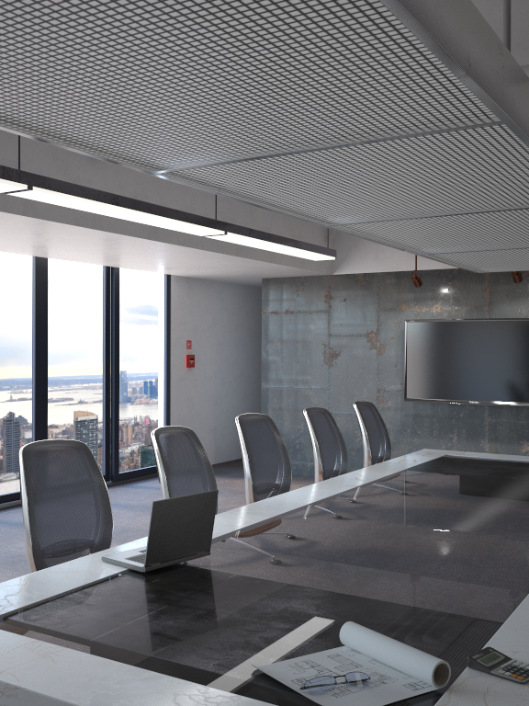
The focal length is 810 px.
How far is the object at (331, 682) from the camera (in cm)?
205.0
